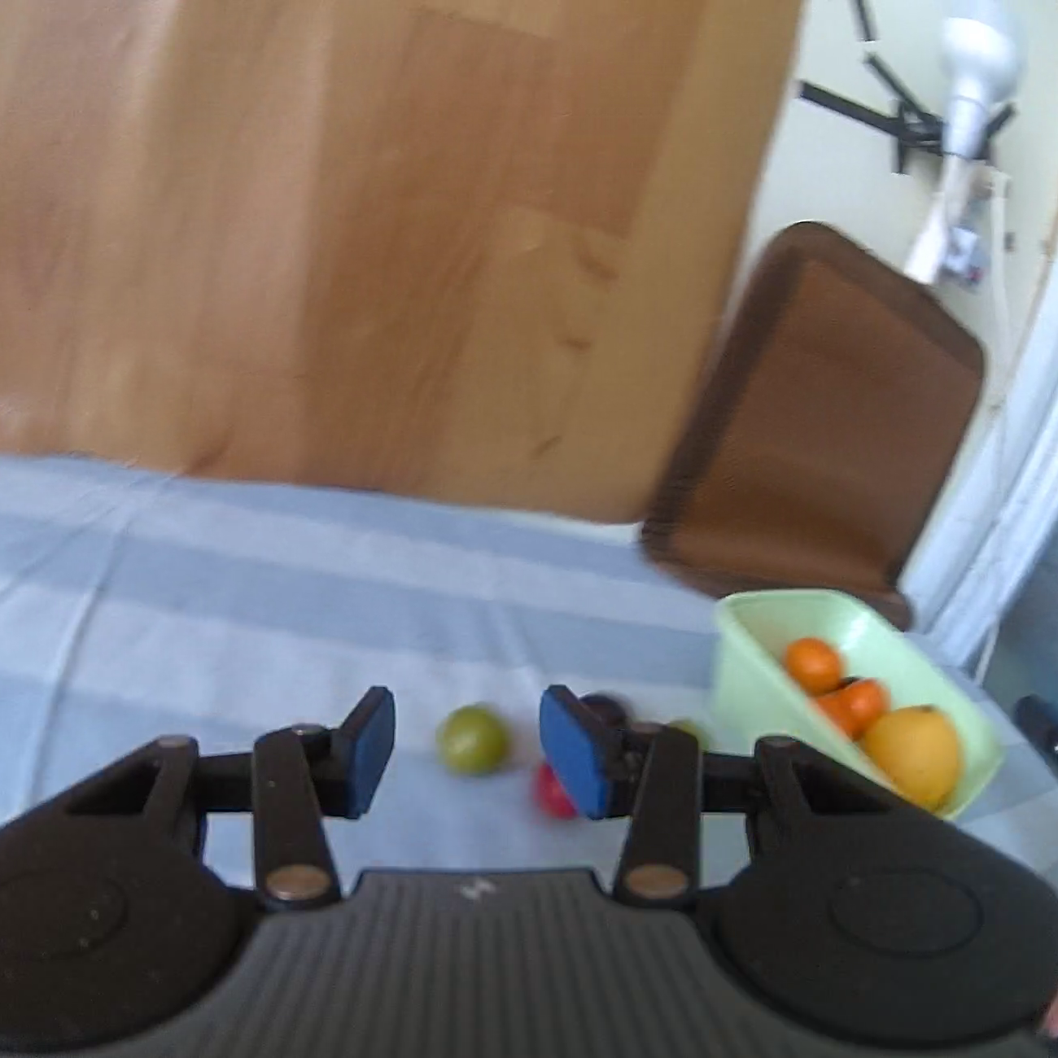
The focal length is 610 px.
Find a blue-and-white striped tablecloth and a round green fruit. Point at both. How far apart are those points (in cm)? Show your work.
Blue-and-white striped tablecloth: at (137, 587), depth ≈ 25.7 cm
Round green fruit: at (474, 737), depth ≈ 21.7 cm
Gap across the image ≈ 17.0 cm
Depth gap = 25.7 - 21.7 = 4.0 cm
Straight-line distance = sqrt(gap across the image^2 + depth gap^2) = sqrt(17.0^2 + 4.0^2) = 17.5 cm
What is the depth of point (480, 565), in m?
0.377
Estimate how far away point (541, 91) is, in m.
0.296
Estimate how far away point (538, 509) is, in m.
0.469
